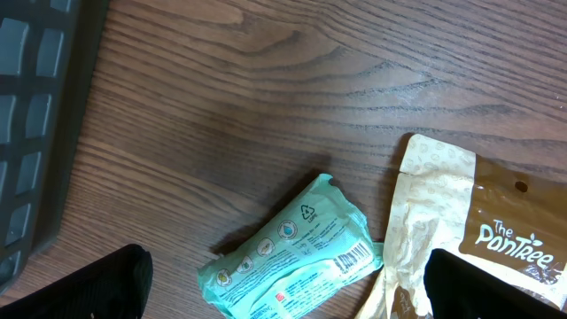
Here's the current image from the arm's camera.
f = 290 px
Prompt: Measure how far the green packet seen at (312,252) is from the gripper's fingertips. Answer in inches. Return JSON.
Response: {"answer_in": 4.1}

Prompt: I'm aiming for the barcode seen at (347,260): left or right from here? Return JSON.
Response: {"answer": "right"}

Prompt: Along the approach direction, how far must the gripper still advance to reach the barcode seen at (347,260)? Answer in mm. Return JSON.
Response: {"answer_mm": 76}

